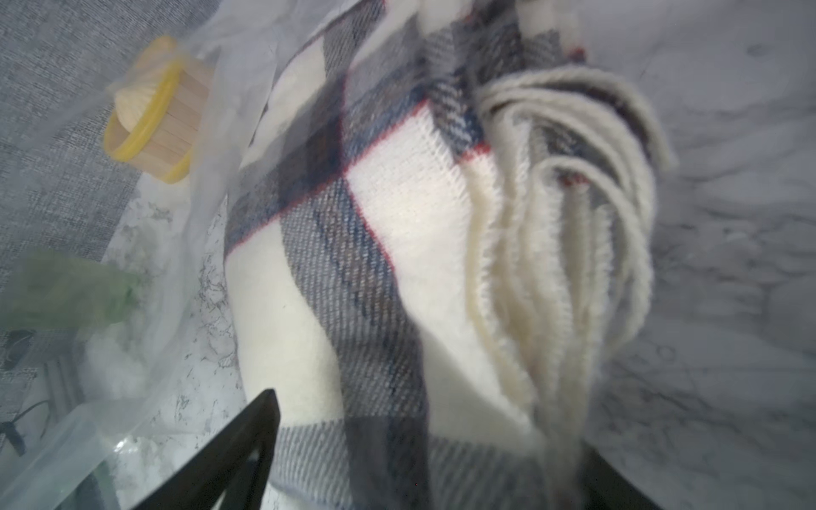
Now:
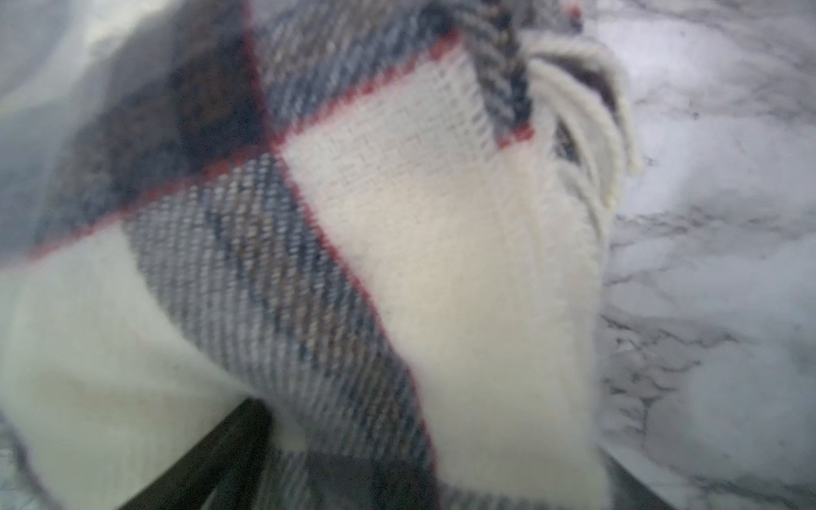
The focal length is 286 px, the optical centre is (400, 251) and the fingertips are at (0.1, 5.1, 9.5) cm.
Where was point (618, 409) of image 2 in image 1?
[728, 296]
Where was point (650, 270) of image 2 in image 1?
[770, 157]
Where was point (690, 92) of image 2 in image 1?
out of view
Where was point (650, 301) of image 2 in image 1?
[772, 187]
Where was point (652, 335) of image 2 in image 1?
[773, 222]
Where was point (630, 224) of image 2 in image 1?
[737, 117]
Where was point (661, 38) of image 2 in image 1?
out of view
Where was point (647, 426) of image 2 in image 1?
[769, 310]
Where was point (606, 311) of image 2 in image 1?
[707, 205]
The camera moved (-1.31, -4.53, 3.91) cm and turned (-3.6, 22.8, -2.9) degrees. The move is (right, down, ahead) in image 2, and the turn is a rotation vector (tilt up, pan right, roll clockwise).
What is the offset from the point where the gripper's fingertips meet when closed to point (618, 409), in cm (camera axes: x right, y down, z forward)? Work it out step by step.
Same point in image 1: (728, 296)
Lens distortion: small
Corrected for the turn = (728, 296) rotated by (3.6, -22.8, 2.9) degrees = (538, 278)
Parallax in y = 278 - 409 = -131 px
Pixels from centre = 278 - 251 = 27 px
Depth = (focal length * move down - pixels from centre * move ahead) / parallax = (286 * (-4.53) - 27 * 3.91) / (-131) = (-1295.58 - 105.57) / (-131) = -1401.15 / (-131) = 10.7 cm
Right of the camera ≈ 8.2 cm
Down from the camera ≈ 5.5 cm
Offset = (right, down, depth) - fingertips = (8.2, 5.5, 10.7) - (0.1, 5.1, 9.5) = (8.1, 0.4, 1.2) cm
Between the fingers? no
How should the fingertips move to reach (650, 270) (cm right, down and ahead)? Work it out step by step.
Same point in image 1: (770, 157)
Lens distortion: small, but non-square pixels can throw off triangulation
Estimated depth ≈ 12.3 cm
Right of the camera = (x - centre x) * depth / focal length = (650 - 400) * 12.3 / 286 = 10.8 cm
Down from the camera = (y - centre y) * depth / focal length = (270 - 251) * 12.3 / 286 = 0.8 cm
Offset = (right, down, depth) - fingertips = (10.8, 0.8, 12.3) - (0.1, 5.1, 9.5) = (10.7, -4.3, 2.8) cm
Between the fingers? no
